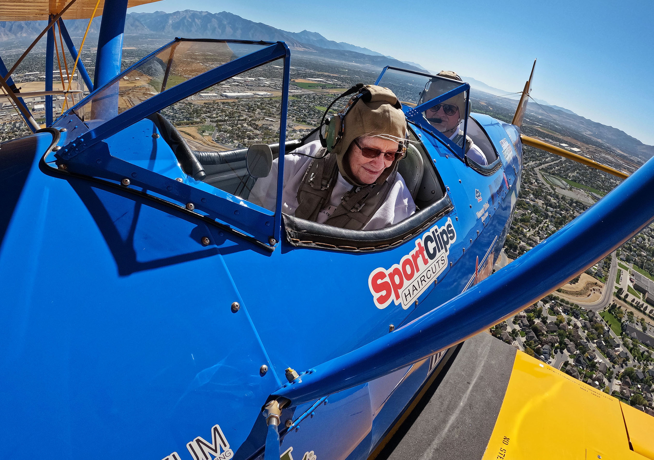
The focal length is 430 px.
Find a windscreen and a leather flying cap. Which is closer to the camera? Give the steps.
Windscreen: pixel (159, 76), depth ~ 96.1 cm
Leather flying cap: pixel (371, 124), depth ~ 121.5 cm
Compare the depths: 96.1 < 121.5
Closer: windscreen
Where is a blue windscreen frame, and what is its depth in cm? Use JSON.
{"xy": [173, 189], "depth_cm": 78.4}
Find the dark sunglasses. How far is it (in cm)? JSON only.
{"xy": [377, 152], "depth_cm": 121.7}
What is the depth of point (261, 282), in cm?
78.9
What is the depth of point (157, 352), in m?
0.663
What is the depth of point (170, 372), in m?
0.664
